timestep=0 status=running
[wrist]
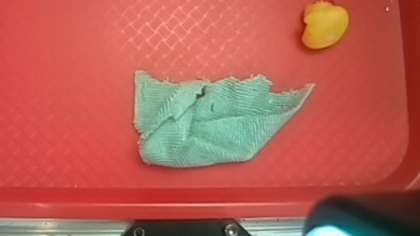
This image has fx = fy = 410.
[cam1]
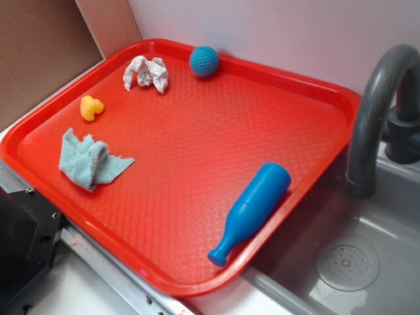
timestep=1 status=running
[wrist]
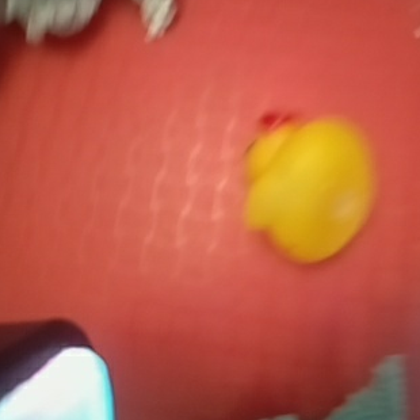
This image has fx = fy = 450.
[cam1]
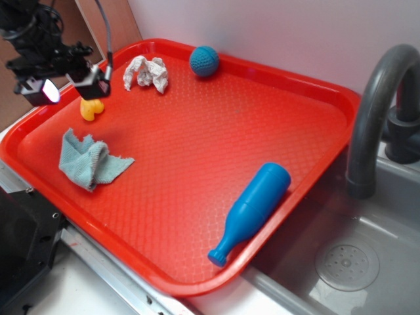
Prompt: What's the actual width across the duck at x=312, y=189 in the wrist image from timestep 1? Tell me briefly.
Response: Maybe 0.030 m.

